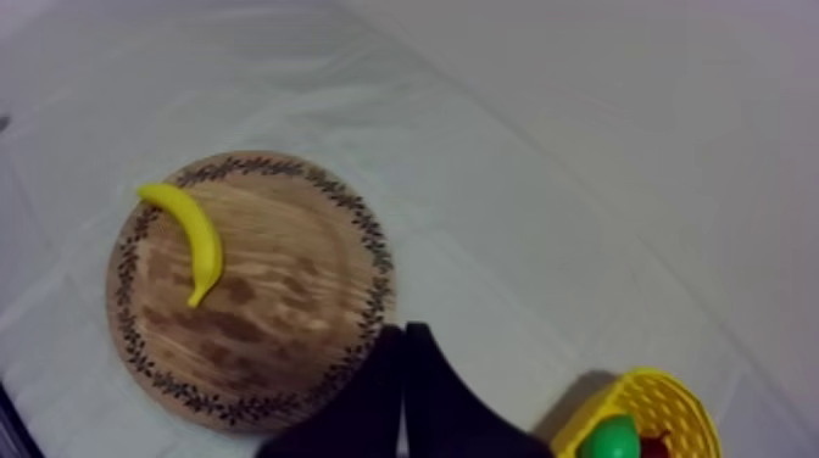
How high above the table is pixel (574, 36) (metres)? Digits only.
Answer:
0.150
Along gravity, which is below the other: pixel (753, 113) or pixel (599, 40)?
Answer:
pixel (599, 40)
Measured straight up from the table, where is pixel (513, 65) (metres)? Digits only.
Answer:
0.069
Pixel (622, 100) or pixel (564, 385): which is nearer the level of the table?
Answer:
pixel (564, 385)
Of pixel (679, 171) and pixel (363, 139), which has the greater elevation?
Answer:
pixel (679, 171)
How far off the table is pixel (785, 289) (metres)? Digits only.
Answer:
0.108
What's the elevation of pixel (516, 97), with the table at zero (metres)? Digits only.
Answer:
0.035
